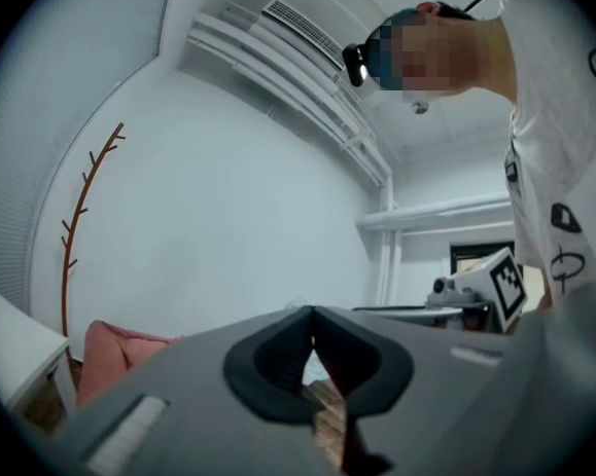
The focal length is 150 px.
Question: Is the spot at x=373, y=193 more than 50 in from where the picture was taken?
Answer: yes

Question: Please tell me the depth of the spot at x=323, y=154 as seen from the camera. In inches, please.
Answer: around 77.1 in

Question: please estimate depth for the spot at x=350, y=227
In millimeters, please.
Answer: around 2179 mm

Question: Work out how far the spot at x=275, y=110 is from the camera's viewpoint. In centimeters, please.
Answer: around 151.7 cm

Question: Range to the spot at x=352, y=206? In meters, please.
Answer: around 2.259 m

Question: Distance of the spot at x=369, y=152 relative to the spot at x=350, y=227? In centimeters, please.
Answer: around 115.7 cm

